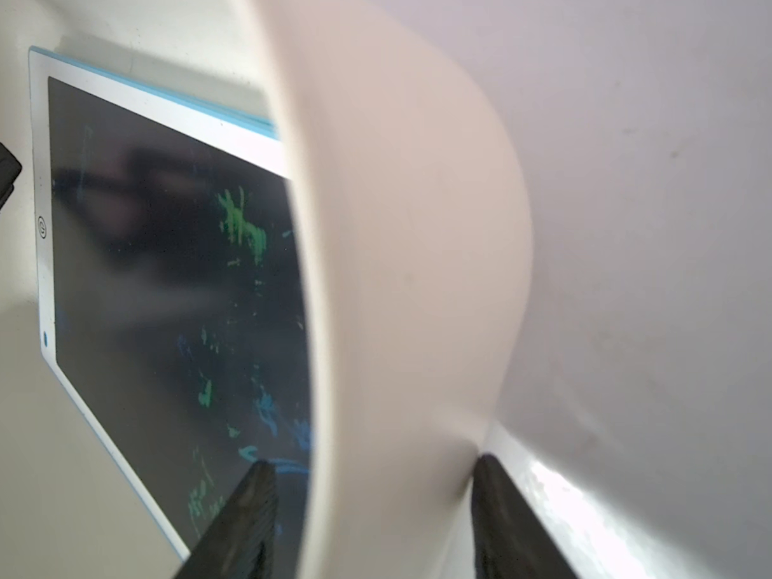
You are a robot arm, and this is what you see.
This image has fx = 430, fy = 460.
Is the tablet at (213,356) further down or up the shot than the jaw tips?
Up
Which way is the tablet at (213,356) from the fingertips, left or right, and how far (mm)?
Left by 58mm
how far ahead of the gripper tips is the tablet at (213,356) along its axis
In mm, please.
63mm
